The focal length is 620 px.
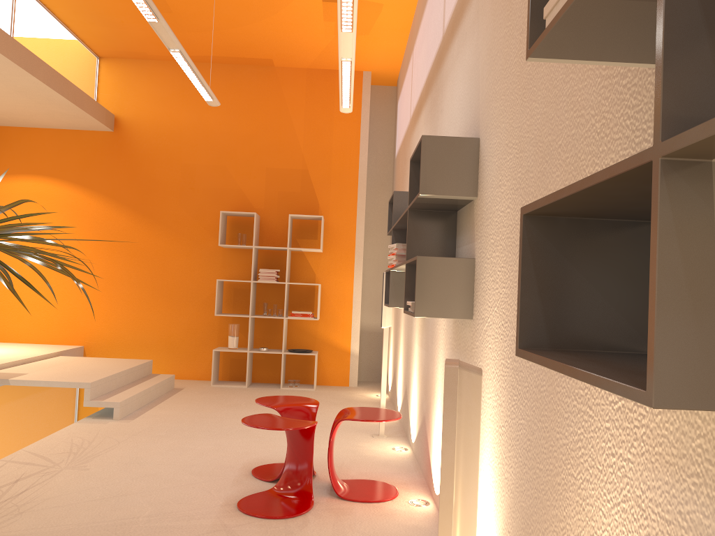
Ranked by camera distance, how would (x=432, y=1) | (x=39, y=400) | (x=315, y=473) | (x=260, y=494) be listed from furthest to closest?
(x=39, y=400) → (x=432, y=1) → (x=315, y=473) → (x=260, y=494)

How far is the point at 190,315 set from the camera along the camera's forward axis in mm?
7441

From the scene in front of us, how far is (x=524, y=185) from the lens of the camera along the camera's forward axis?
197 centimetres

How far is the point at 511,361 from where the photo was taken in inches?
80.0

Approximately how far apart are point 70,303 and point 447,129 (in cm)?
564

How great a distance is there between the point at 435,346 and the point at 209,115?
503 centimetres

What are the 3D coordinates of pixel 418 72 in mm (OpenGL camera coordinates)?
(528, 1694, -5355)

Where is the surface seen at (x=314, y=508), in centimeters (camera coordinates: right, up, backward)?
(-23, -127, -327)

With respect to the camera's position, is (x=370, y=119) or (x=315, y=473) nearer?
(x=315, y=473)

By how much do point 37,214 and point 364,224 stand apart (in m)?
4.51

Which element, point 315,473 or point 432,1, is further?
point 432,1

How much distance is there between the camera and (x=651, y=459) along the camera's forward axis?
3.62 feet

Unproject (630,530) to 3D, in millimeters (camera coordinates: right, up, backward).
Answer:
(514, -495, -1168)

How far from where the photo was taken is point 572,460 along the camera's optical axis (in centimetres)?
147

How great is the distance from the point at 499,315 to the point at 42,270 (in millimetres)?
6737

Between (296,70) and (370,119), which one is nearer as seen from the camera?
(296,70)

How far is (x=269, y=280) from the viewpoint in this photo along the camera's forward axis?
7.10 meters

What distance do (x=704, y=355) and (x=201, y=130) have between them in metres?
7.47

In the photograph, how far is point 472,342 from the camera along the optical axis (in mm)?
2653

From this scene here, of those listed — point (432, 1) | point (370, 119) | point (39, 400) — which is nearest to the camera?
point (432, 1)

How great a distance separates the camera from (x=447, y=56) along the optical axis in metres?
3.72

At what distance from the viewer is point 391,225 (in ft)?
15.3

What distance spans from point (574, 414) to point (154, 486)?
277 centimetres
